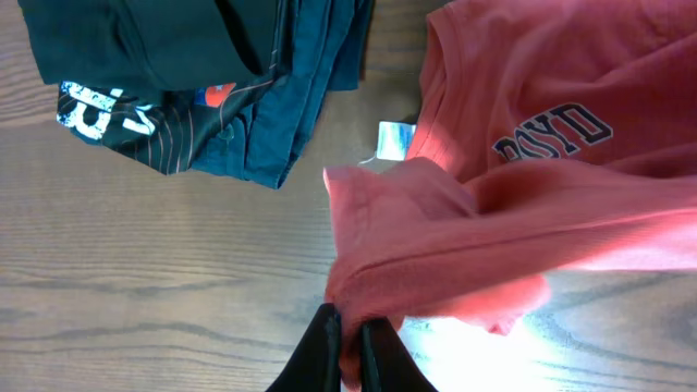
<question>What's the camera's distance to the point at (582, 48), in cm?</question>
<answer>27.2</answer>
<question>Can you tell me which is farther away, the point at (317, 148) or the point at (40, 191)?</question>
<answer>point at (40, 191)</answer>
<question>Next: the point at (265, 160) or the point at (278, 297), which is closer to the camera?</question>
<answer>point at (265, 160)</answer>
